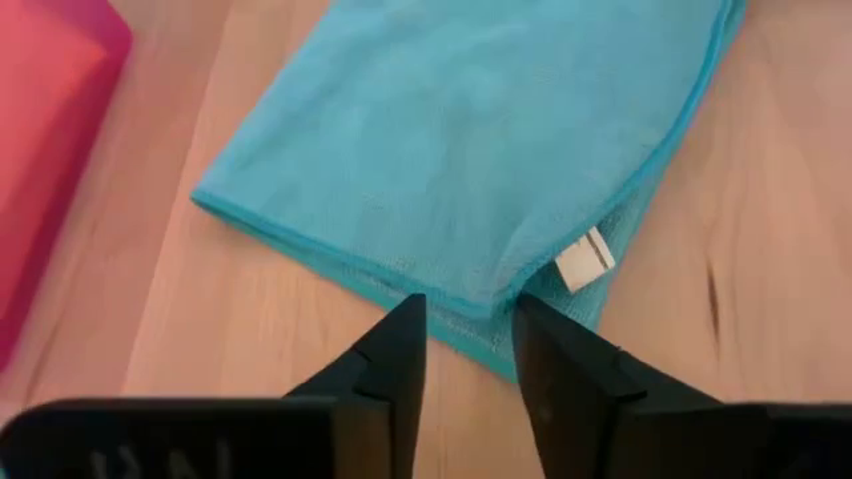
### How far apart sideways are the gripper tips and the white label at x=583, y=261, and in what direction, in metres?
Right: 0.044 m.

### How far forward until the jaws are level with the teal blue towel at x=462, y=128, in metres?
0.104 m.

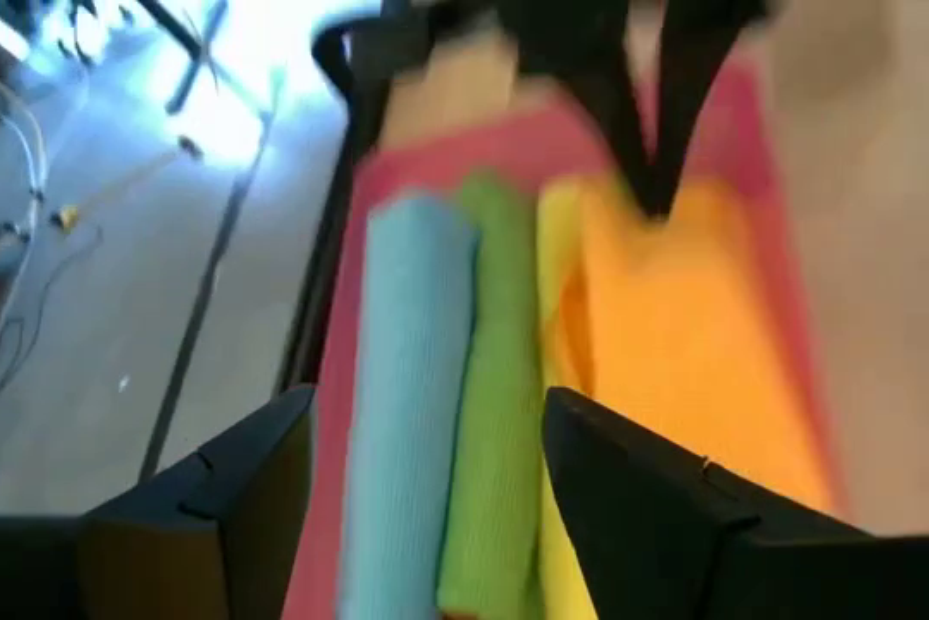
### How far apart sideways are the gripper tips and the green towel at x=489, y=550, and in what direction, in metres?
Right: 0.029 m.

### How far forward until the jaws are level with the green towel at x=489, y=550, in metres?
0.070 m.

